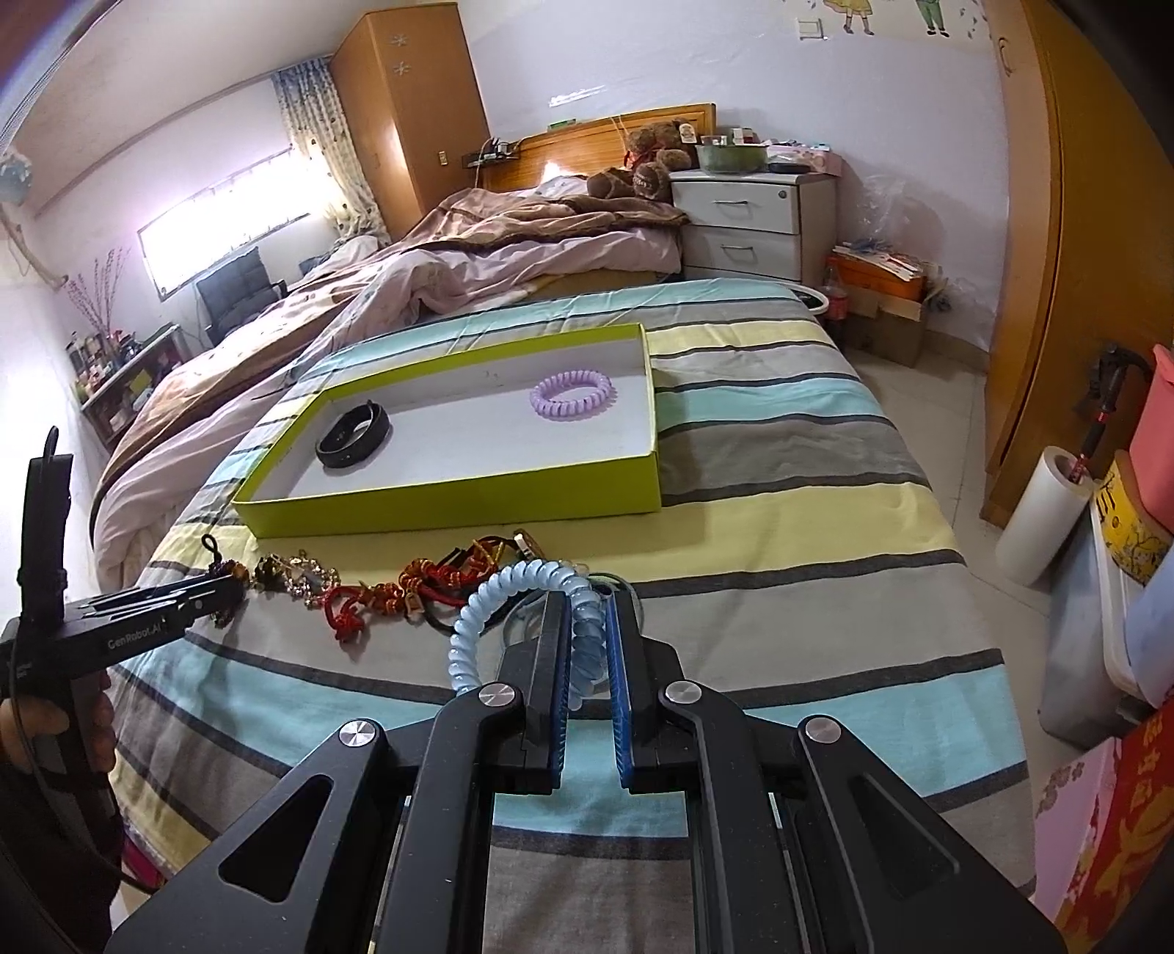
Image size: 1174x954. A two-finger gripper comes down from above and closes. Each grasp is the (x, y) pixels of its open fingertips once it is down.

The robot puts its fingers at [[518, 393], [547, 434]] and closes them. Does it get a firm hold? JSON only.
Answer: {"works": false, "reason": "slips"}

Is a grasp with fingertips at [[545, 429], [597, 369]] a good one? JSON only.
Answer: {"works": false, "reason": "blocked"}

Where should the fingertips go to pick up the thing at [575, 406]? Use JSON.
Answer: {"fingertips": [[517, 410], [627, 384]]}

